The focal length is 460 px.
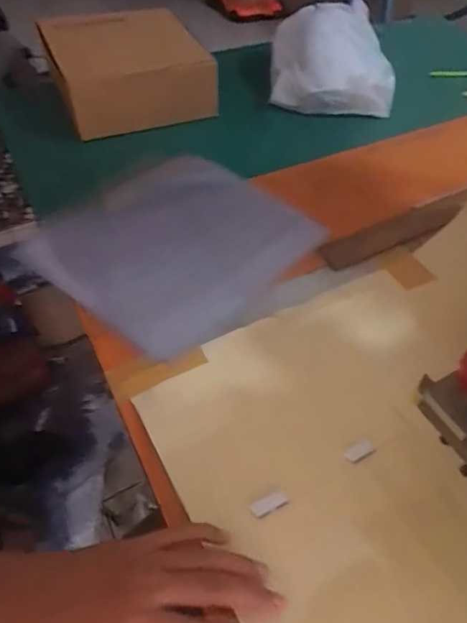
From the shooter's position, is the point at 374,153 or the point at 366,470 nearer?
the point at 366,470

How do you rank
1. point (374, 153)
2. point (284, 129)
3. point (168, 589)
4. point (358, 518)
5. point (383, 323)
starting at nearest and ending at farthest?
1. point (168, 589)
2. point (358, 518)
3. point (383, 323)
4. point (374, 153)
5. point (284, 129)

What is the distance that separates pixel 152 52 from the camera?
0.773m

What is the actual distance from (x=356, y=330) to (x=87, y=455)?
3.421 feet

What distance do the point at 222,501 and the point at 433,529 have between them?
18.9cm

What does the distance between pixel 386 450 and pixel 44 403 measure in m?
1.203

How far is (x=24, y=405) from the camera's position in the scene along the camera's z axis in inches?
54.73

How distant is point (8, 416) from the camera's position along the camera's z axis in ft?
4.525

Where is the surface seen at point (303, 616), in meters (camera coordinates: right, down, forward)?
(0.054, 0.233, 0.353)

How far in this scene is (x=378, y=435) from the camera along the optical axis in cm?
44.6

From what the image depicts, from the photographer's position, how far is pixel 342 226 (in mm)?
717

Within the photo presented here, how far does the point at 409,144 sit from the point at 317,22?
31.8cm

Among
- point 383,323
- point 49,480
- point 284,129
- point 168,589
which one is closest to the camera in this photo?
point 168,589

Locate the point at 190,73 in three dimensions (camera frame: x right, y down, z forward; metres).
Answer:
(-0.073, -0.411, 0.802)

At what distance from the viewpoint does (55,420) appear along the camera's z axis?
136.8 centimetres

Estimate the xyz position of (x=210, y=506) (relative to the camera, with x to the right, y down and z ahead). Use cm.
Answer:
(-1.8, 16.7, 40.3)

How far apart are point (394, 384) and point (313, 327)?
110 mm

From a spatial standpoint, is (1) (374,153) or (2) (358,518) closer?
(2) (358,518)

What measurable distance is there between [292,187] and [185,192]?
0.168m

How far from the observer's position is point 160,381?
500 mm

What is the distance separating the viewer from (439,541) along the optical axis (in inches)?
15.57

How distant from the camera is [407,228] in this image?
648mm

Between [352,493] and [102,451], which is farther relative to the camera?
[102,451]
